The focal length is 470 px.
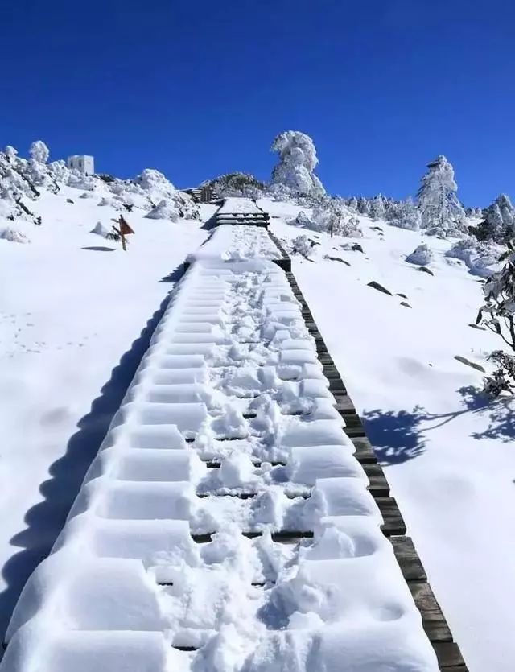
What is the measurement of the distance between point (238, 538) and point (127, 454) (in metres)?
0.75

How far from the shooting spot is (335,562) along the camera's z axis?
1691 millimetres

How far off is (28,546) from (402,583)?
6.80 feet

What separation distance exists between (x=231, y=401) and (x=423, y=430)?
108 inches

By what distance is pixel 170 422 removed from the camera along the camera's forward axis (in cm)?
277

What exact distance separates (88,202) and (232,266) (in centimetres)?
1393

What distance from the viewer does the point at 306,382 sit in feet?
10.3

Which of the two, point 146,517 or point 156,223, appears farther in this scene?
point 156,223

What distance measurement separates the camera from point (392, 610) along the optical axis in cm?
149

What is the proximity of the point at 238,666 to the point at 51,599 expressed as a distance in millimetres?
645

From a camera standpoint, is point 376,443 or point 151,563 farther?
point 376,443

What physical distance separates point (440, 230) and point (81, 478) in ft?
108

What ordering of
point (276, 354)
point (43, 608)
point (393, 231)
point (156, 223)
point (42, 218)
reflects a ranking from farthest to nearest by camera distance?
1. point (393, 231)
2. point (156, 223)
3. point (42, 218)
4. point (276, 354)
5. point (43, 608)

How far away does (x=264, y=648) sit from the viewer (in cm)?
144

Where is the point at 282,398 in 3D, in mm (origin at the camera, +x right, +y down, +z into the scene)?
(157, 403, 3041)

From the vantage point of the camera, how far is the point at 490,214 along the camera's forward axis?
41375 mm

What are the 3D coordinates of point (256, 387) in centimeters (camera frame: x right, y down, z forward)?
(-1, 36, 327)

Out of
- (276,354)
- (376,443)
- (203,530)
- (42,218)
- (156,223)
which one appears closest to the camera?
(203,530)

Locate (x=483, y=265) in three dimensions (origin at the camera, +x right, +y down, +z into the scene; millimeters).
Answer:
(9714, -3047, 20406)

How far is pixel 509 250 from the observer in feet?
18.9

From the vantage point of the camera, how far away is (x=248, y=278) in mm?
6793

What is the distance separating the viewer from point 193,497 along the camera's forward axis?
83.4 inches

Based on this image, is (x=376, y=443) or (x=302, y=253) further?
(x=302, y=253)
